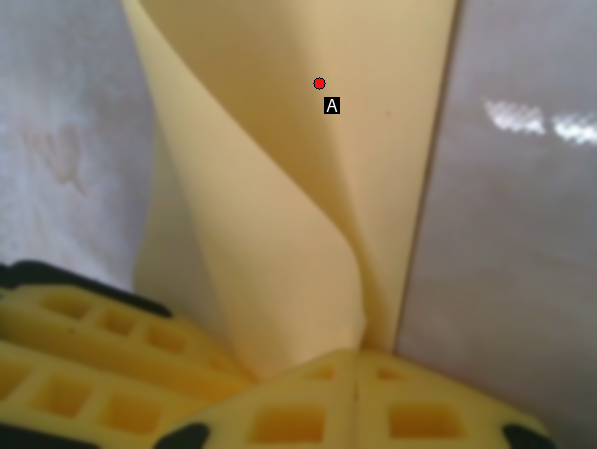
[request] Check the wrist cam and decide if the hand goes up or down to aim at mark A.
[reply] up
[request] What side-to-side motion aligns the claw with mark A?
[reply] left 0.7 cm
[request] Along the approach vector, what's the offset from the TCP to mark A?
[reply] 1.8 cm
